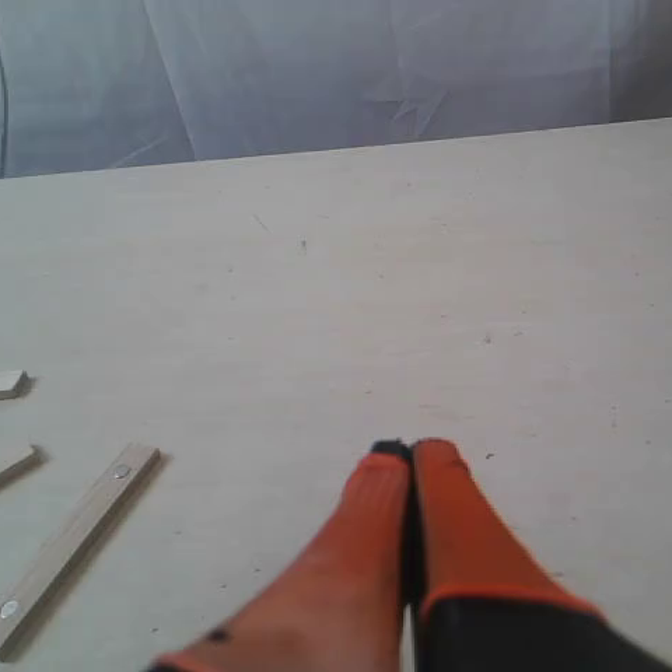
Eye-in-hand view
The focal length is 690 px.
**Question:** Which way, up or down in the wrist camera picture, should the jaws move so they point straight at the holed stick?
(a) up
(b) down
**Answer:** b

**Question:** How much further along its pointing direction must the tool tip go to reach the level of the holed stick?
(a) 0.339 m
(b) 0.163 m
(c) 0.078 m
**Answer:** b

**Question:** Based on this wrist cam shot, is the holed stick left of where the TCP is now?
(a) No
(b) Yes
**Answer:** b

